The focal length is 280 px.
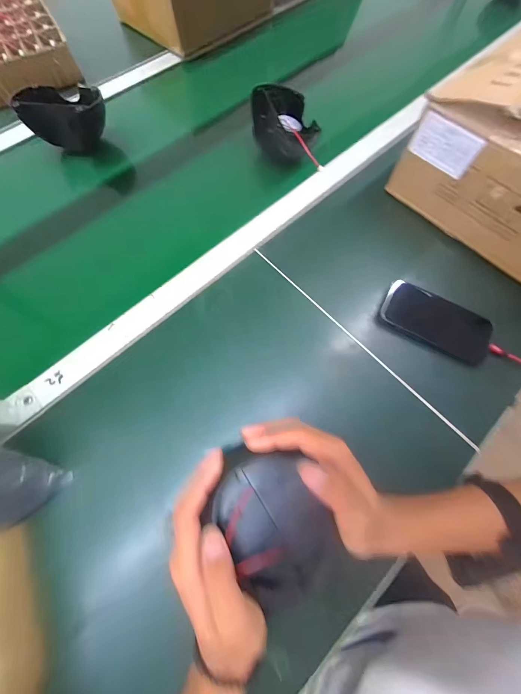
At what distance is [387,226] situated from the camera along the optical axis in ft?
1.471

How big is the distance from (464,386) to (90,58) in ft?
3.476

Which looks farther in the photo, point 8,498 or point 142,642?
point 142,642

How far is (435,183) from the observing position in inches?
15.65

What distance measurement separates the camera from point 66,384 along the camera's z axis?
34.9cm

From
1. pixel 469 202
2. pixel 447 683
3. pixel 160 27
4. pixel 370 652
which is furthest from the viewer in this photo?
pixel 160 27

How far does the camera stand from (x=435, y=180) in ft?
1.297

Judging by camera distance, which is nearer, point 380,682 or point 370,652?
point 380,682

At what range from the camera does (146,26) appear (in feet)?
1.898

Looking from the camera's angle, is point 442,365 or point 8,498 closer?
point 8,498

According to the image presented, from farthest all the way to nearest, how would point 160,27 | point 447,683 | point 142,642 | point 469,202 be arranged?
point 160,27 → point 469,202 → point 142,642 → point 447,683

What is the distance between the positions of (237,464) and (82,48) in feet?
3.245

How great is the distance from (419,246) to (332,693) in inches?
22.54

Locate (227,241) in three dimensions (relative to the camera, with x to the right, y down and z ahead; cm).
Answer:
(-5.0, -16.2, 42.0)

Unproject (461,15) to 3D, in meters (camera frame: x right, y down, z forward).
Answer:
(0.834, -1.375, 1.141)

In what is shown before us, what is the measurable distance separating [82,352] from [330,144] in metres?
0.721

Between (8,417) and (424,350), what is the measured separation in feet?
1.771

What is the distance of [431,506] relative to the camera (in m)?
0.338

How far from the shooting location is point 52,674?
269 millimetres

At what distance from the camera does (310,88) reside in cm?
61.3

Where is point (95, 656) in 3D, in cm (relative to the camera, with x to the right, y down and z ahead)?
(-18.1, 34.0, 30.2)

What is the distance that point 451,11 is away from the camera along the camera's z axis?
1129 millimetres

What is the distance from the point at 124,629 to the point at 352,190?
0.689 m
